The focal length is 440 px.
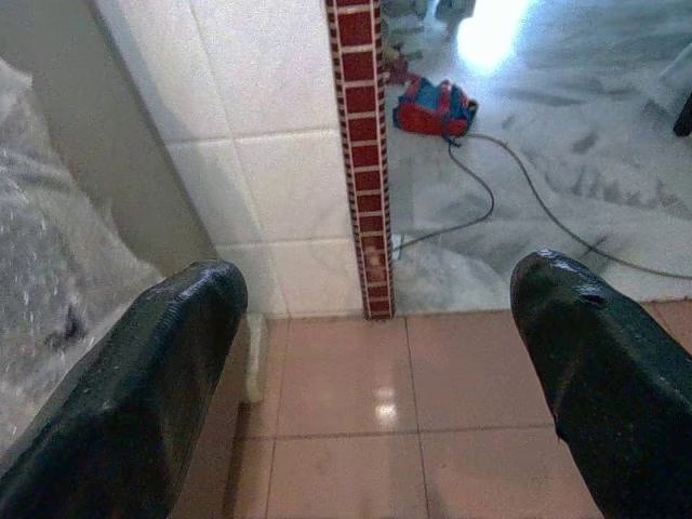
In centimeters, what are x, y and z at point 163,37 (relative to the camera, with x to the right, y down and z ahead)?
(-25.1, -29.6, 59.2)

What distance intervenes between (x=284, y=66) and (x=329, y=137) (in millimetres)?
128

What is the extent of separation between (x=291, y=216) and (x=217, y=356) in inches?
29.20

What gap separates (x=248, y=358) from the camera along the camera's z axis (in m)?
0.928

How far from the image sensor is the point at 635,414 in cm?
6.1

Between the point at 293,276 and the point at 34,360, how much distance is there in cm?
67.8

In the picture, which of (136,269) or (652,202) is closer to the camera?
(136,269)

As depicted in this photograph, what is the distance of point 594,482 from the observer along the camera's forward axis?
70 mm

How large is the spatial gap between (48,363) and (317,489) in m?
0.644

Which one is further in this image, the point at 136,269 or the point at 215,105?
the point at 215,105

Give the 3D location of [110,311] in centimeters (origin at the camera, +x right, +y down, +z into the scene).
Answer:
(-19.6, 4.5, 36.0)

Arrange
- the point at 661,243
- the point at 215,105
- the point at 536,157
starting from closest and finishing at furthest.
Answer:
1. the point at 215,105
2. the point at 661,243
3. the point at 536,157

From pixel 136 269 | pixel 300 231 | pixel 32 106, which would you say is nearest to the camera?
pixel 32 106

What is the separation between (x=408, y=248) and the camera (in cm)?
115.3

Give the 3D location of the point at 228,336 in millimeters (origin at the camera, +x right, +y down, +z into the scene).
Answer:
(-26, 17, 95)

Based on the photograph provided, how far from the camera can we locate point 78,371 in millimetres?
62

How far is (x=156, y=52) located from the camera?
606 mm

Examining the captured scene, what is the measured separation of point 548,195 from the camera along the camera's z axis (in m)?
1.230

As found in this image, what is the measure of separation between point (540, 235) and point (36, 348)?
1104 mm

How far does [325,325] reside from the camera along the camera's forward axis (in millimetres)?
1012

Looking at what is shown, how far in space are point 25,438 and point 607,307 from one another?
0.086 m

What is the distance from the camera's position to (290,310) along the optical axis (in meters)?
1.010

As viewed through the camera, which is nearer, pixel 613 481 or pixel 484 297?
pixel 613 481
